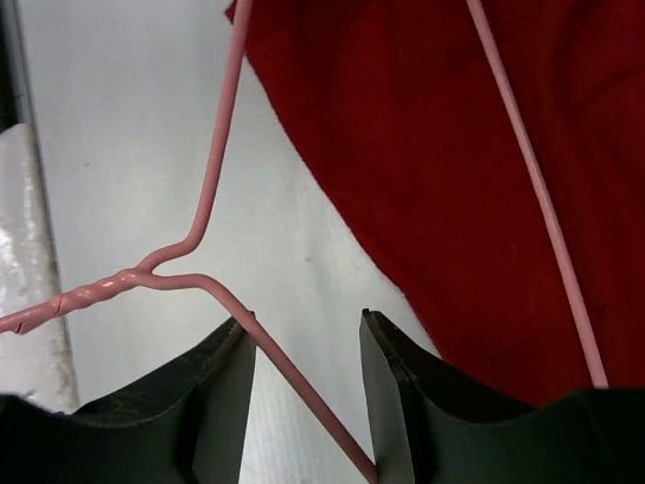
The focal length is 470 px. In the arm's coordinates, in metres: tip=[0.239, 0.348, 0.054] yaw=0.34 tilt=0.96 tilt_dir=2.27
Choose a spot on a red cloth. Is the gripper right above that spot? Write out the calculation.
Red cloth: at (366, 59)
Where the gripper would land: (359, 307)
Gap right in the picture ≈ 0.006 m
Gap up in the picture ≈ 0.099 m
Picture right, in the arm's axes = (cos(yaw), sin(yaw)) = (cos(0.34), sin(0.34)) = (0.943, 0.333)
Picture up, in the arm's axes = (-sin(yaw), cos(yaw)) = (-0.333, 0.943)
Move = gap right × picture right + gap up × picture up = 0.006 × (0.943, 0.333) + 0.099 × (-0.333, 0.943) = (-0.027, 0.095) m
Goal = tip + move = (0.239, 0.348) + (-0.027, 0.095) = (0.212, 0.443) m
Distance to move = √((-0.027)² + 0.095²) = 0.099 m
Lined up (within 0.02 m)? 0.099 ≥ 0.02, so no
